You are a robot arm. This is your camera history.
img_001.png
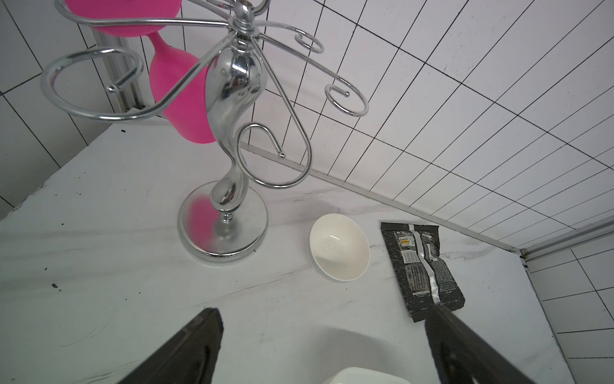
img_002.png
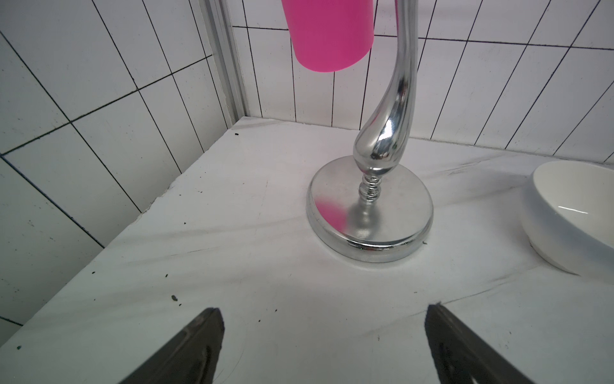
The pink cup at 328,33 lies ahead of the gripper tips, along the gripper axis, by 15.1cm.
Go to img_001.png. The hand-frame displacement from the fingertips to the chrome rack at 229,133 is 9.5cm to the left, 3.8cm up and 17.0cm forward.
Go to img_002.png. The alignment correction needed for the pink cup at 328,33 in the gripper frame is 0.9cm to the right and 11.8cm up.
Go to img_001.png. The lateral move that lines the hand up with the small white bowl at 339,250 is 4.4cm to the right.
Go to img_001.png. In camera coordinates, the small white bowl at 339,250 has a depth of 43.6cm.
